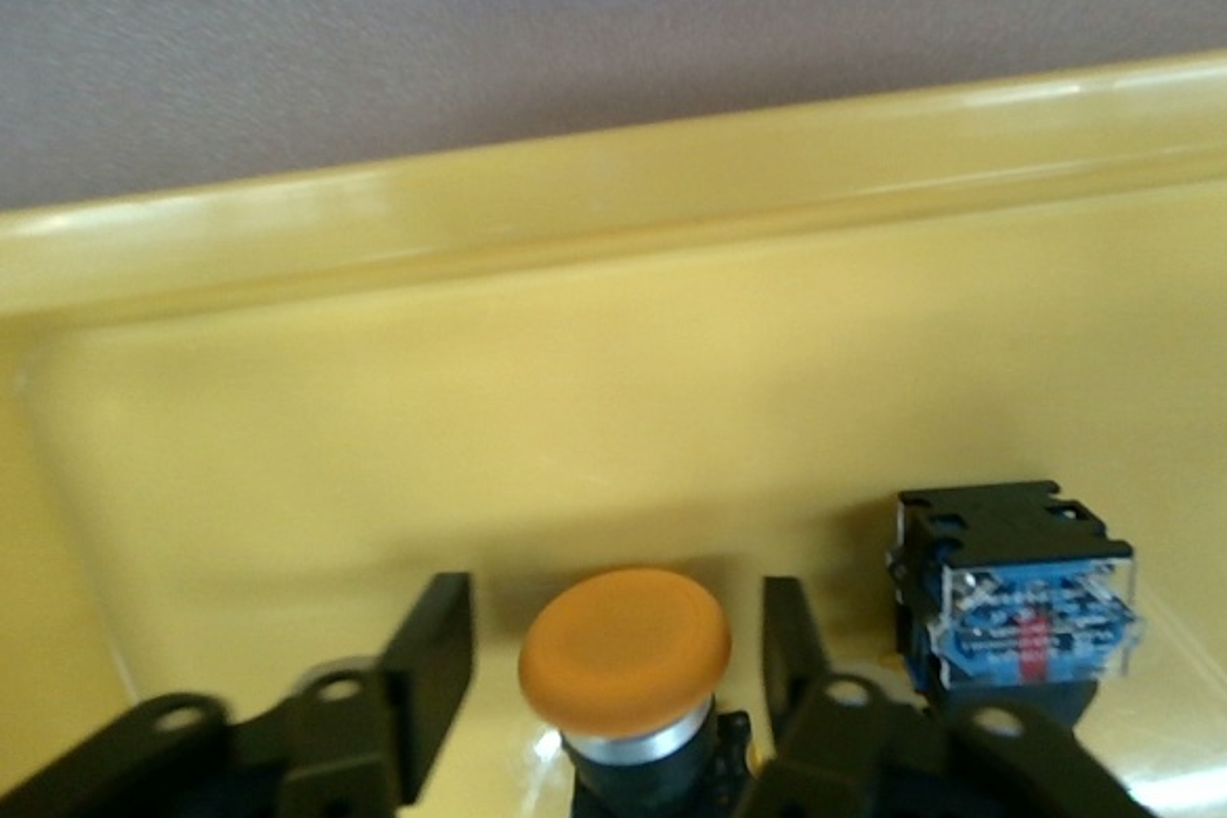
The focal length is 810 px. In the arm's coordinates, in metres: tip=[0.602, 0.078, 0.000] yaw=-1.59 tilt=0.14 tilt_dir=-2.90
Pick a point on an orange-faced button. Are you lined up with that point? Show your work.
Orange-faced button: at (626, 651)
Going straight down, the gripper lands at: (623, 619)
Gap right in the picture ≈ 0.001 m
Gap up in the picture ≈ 0.007 m (as if seen from straight overhead; perspective puts the point's pixel below the landing spot)
Picture right, in the arm's axes = (cos(yaw), sin(yaw)) = (cos(-1.59), sin(-1.59)) = (-0.019, -1.000)
Picture up, in the arm's axes = (-sin(yaw), cos(yaw)) = (1.000, -0.019)
Move = gap right × picture right + gap up × picture up = 0.001 × (-0.019, -1.000) + 0.007 × (1.000, -0.019) = (0.007, -0.001) m
Target = tip + move = (0.602, 0.078) + (0.007, -0.001) = (0.609, 0.077) m
Distance to move = √(0.007² + (-0.001)²) = 0.007 m
Lined up (within 0.02 m)? 0.007 < 0.02, so yes
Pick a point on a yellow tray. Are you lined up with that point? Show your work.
Yellow tray: at (682, 342)
Going straight down, the gripper lands at: (623, 619)
Gap right in the picture ≈ 0.013 m
Gap up in the picture ≈ 0.058 m
Picture right, in the arm's axes = (cos(yaw), sin(yaw)) = (cos(-1.59), sin(-1.59)) = (-0.019, -1.000)
Picture up, in the arm's axes = (-sin(yaw), cos(yaw)) = (1.000, -0.019)
Move = gap right × picture right + gap up × picture up = 0.013 × (-0.019, -1.000) + 0.058 × (1.000, -0.019) = (0.058, -0.014) m
Target = tip + move = (0.602, 0.078) + (0.058, -0.014) = (0.660, 0.064) m
Distance to move = √(0.058² + (-0.014)²) = 0.060 m
Lined up (within 0.02 m)? 0.060 ≥ 0.02, so no
